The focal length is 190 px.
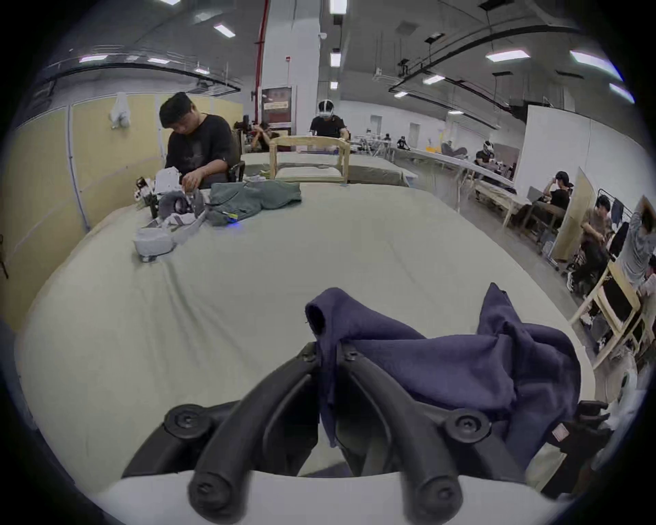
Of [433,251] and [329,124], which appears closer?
[433,251]

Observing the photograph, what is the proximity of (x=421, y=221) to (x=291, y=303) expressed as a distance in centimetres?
52.2

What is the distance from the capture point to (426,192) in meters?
0.914

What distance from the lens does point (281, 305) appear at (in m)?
0.298

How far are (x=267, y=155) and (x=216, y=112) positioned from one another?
114.3cm

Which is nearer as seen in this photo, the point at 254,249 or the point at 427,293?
the point at 427,293

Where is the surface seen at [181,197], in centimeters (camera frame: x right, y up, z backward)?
(-52.1, 23.4, -53.9)

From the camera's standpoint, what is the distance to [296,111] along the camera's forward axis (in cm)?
282.1

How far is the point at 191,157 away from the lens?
2.942ft

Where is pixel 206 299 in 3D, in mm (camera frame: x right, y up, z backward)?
(-212, -65, -292)

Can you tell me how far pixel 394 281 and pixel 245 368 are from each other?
290 millimetres

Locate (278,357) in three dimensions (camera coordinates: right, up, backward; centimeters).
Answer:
(-6.3, -12.1, -22.7)

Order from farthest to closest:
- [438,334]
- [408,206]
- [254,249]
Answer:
[408,206] → [254,249] → [438,334]

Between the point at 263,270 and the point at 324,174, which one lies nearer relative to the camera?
the point at 263,270

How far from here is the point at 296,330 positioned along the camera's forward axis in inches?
10.31

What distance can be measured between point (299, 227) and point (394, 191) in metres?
0.592

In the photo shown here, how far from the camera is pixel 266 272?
35.9cm

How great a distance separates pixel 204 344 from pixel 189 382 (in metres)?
0.062

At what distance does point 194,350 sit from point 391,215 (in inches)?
24.87

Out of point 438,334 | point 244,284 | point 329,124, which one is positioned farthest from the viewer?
point 329,124

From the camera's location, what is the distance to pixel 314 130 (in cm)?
254.0

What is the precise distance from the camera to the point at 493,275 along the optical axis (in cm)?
37.9

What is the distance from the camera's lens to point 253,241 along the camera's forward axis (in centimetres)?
44.7
